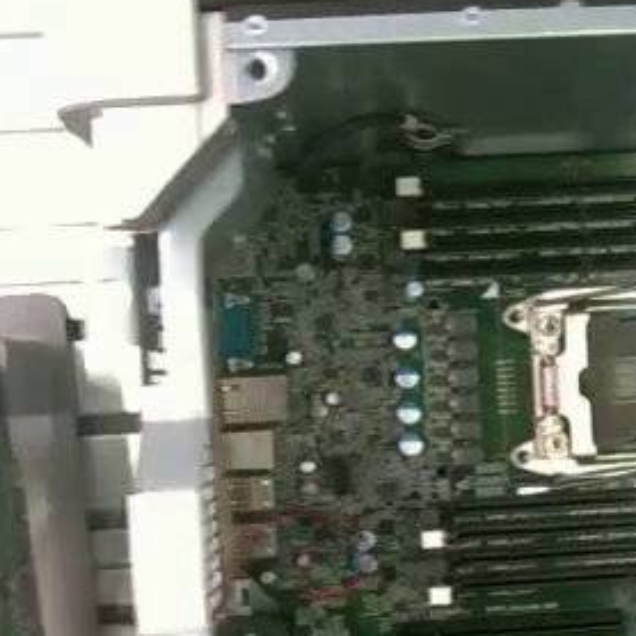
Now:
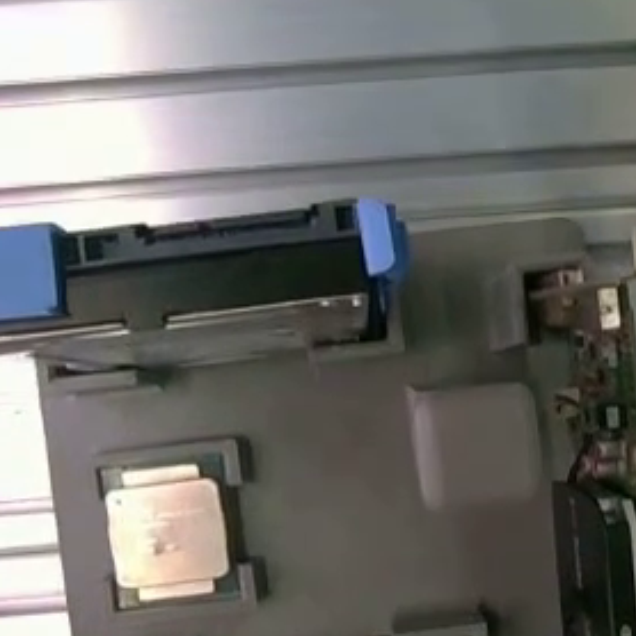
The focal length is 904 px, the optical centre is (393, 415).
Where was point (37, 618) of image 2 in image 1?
out of view
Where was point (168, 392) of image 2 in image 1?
out of view
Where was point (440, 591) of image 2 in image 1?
out of view
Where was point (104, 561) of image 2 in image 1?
out of view
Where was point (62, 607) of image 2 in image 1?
out of view
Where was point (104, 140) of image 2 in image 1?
out of view
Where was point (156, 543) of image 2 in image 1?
out of view
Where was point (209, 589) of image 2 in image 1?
out of view
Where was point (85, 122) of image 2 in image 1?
out of view
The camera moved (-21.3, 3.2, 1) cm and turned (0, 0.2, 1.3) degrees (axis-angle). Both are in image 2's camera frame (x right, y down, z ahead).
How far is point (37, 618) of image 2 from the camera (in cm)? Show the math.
In image 1: out of view, so can't triangulate
Estimated depth ~ 35.7 cm
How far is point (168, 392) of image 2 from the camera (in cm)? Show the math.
In image 1: out of view, so can't triangulate
Estimated depth ~ 34.8 cm
